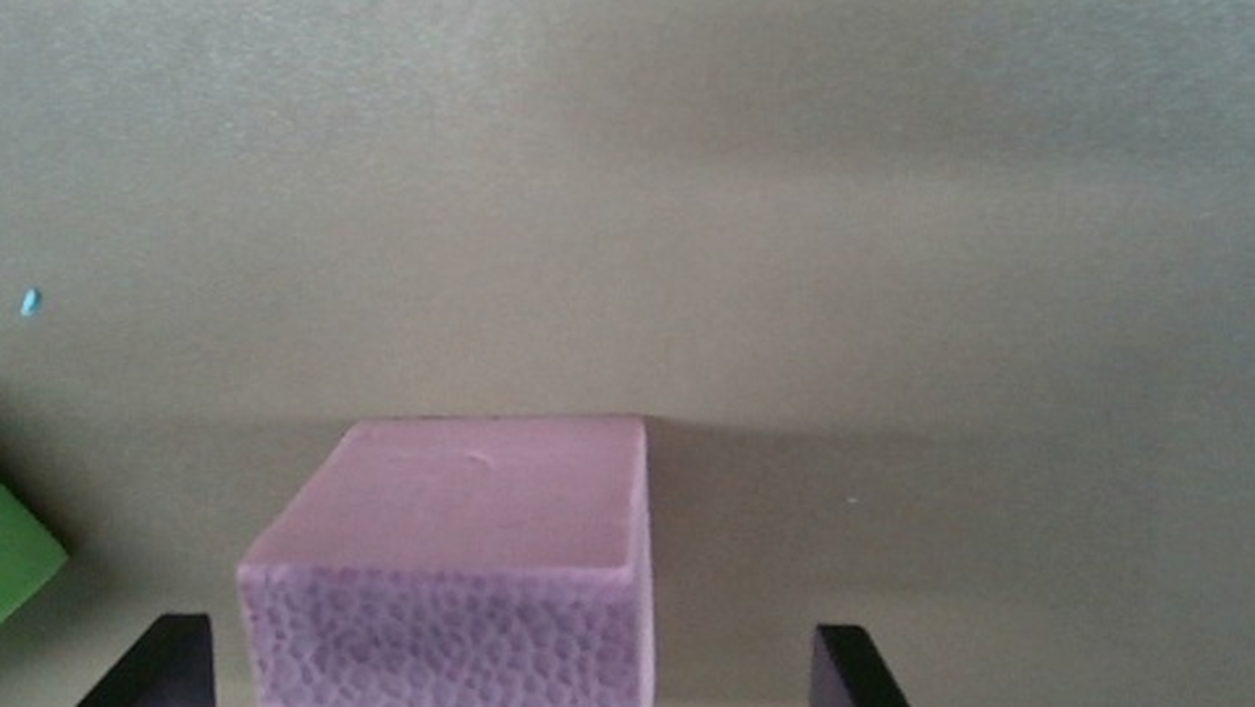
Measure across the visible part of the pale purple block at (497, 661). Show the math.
Real span: about 6.1 cm
Endpoints: (253, 661), (652, 661)
Apparent span = 652 - 253 = 399 px
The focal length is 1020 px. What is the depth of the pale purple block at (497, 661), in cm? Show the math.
Depth = focal length * real span / apparent span = 1020 * 6.1 / 399 = 15.6 cm
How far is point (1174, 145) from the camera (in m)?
0.186
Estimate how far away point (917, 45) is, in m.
0.185
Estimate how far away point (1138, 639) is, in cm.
21.0
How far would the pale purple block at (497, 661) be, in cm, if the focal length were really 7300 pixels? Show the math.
Depth = focal length * real span / apparent span = 7300 * 6.1 / 399 = 111.6 cm
